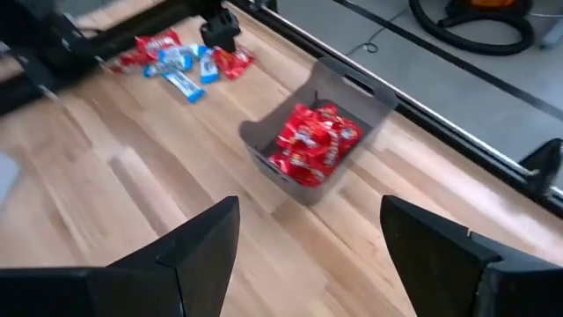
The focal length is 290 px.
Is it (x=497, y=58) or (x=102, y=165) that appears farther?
(x=497, y=58)

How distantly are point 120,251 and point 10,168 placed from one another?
0.770 feet

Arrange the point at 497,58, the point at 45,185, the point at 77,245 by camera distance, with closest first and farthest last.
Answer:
the point at 77,245 < the point at 45,185 < the point at 497,58

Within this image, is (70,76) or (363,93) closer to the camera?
(363,93)

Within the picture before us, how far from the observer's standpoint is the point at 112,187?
43.2 centimetres

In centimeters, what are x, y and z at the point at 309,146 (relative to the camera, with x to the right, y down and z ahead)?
(3.0, -1.6, 39.0)

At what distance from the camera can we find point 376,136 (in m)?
0.46

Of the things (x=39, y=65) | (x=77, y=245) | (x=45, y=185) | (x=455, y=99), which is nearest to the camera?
(x=77, y=245)

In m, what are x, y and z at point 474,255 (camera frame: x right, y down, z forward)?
(0.041, 0.021, 0.062)

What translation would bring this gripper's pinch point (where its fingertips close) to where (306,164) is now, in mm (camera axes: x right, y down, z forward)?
(16, -11, 275)

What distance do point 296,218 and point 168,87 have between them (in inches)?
13.60

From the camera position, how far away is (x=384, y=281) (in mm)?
352

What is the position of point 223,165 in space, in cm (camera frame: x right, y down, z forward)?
(-9.9, 1.2, 44.3)

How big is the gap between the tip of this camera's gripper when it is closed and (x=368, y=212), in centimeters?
31.0

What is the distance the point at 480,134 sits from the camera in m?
1.45

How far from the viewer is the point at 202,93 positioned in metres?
0.52

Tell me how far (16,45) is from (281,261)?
553 mm

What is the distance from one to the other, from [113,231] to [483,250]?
44.6cm

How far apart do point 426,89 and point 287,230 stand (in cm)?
154.4

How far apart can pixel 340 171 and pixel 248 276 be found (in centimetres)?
19.7

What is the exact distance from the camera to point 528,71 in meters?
1.66

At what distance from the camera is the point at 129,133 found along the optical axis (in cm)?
48.2

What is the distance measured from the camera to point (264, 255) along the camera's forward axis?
37.3cm

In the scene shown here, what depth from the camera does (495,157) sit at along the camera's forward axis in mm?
416

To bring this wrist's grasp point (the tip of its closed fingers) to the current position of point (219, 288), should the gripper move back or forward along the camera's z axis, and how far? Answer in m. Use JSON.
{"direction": "back", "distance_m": 0.025}

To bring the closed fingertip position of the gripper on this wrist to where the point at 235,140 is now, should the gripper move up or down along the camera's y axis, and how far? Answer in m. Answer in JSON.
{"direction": "up", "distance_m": 0.048}

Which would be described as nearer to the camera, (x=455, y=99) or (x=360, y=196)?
(x=360, y=196)
